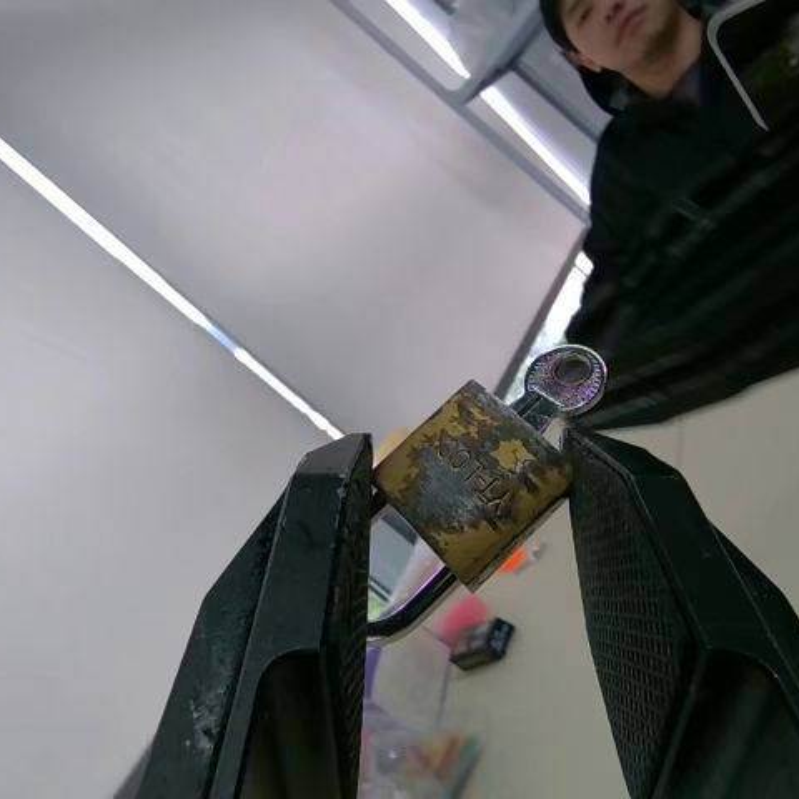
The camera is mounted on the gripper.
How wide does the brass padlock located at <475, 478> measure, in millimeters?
24 millimeters
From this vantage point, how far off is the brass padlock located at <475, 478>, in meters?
0.102 meters
